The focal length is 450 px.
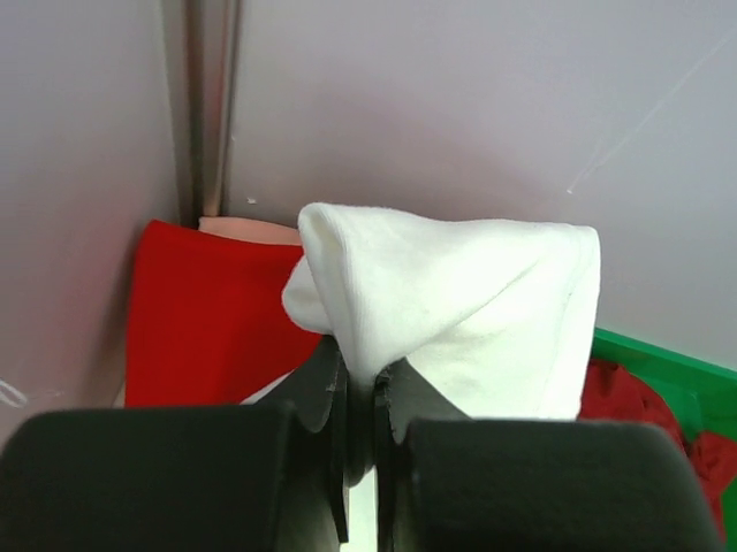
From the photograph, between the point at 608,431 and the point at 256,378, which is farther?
the point at 256,378

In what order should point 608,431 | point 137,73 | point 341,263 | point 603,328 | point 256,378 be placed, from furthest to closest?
point 603,328 → point 256,378 → point 137,73 → point 341,263 → point 608,431

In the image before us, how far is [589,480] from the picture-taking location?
3.1 cm

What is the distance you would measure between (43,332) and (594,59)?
0.276 metres

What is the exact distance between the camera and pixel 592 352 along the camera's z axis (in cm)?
51.2

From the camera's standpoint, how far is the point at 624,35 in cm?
19.7

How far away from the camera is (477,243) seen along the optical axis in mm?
161

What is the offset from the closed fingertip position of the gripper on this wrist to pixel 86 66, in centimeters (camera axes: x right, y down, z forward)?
(-9.6, -9.3, 0.4)

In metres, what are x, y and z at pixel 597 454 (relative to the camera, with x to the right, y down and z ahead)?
(0.017, 0.013, 0.032)

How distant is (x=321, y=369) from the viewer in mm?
102

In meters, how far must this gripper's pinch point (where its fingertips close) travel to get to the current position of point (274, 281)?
0.157

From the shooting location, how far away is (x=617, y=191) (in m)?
0.290

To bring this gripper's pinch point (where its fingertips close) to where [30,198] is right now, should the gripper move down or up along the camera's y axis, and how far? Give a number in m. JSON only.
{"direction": "up", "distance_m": 0.046}

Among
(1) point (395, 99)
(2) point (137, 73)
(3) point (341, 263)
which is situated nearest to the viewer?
(3) point (341, 263)

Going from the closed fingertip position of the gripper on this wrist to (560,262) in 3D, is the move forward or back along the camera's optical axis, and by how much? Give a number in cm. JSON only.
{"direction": "forward", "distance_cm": 3.8}

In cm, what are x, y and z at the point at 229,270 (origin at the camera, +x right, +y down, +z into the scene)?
(-8.8, -0.6, 28.1)

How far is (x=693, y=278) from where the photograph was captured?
369 millimetres

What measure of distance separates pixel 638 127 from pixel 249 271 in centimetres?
24.0

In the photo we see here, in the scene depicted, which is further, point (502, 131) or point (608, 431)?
point (502, 131)

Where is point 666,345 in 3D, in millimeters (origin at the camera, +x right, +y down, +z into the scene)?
(336, 74, 504)

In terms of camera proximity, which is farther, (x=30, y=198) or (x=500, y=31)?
(x=500, y=31)

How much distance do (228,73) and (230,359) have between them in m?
0.164

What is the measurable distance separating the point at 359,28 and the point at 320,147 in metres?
0.096

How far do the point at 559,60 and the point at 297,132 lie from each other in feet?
0.523

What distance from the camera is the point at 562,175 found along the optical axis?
0.285 meters

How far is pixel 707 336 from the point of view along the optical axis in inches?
18.32

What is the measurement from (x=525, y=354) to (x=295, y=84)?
7.56 inches
